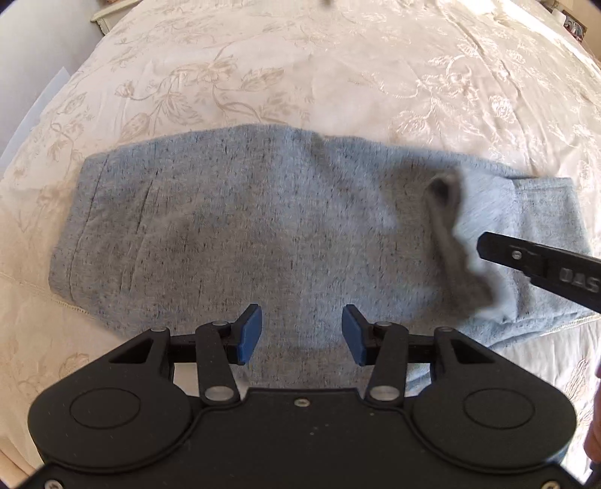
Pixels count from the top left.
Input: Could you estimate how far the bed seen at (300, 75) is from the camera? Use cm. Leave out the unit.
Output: 31.0
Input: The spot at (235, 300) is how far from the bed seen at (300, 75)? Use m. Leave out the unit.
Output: 0.282
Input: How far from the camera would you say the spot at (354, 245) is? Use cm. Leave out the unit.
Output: 22.2
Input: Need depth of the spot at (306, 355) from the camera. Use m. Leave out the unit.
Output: 0.193
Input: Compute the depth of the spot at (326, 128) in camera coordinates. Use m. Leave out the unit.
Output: 0.272
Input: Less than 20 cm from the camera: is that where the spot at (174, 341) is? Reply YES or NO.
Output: YES
